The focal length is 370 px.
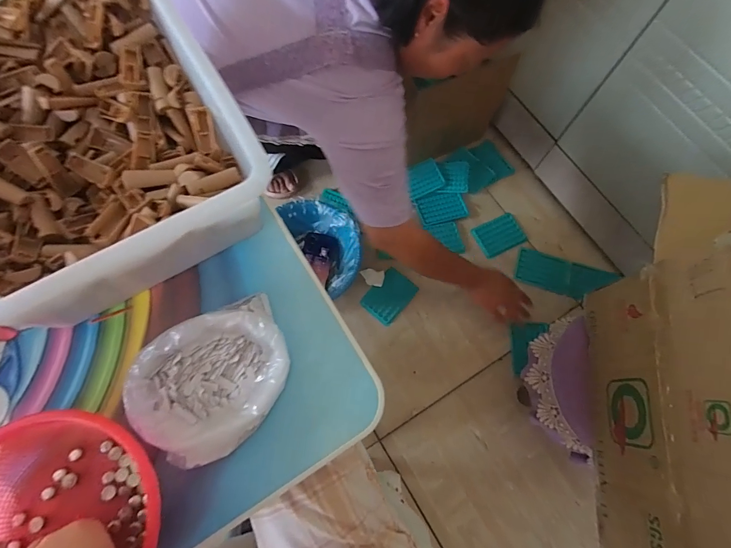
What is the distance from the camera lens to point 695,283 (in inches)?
17.35

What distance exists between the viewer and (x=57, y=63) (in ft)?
1.256

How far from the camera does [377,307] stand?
92.3 cm

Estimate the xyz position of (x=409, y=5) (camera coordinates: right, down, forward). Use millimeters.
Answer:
(53, -321, 446)

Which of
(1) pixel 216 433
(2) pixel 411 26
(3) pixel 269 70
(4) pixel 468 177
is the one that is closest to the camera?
(1) pixel 216 433

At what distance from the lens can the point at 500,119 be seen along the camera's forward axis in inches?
39.94

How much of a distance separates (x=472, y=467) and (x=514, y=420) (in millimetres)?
141

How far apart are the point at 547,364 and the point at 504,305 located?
182 millimetres

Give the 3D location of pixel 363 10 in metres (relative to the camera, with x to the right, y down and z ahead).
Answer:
(-0.003, -0.330, 0.470)

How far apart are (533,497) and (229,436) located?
2.372 feet

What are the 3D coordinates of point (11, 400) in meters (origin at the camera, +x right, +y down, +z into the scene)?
(-0.340, 0.121, 0.359)

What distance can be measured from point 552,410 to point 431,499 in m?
0.314

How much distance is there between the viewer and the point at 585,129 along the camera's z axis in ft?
2.698

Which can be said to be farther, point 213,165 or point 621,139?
point 621,139

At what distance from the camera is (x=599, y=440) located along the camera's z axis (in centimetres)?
57.0

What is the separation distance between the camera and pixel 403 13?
454 mm

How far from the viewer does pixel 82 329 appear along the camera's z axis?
38.2cm

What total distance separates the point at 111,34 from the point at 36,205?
7.88 inches

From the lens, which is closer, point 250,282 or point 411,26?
point 250,282

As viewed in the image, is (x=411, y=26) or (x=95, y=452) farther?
(x=411, y=26)

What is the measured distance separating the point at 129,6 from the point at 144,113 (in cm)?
11.8

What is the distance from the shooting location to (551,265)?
953 millimetres

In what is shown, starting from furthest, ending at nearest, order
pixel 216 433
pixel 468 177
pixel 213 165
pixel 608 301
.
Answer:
pixel 468 177 > pixel 608 301 > pixel 213 165 > pixel 216 433
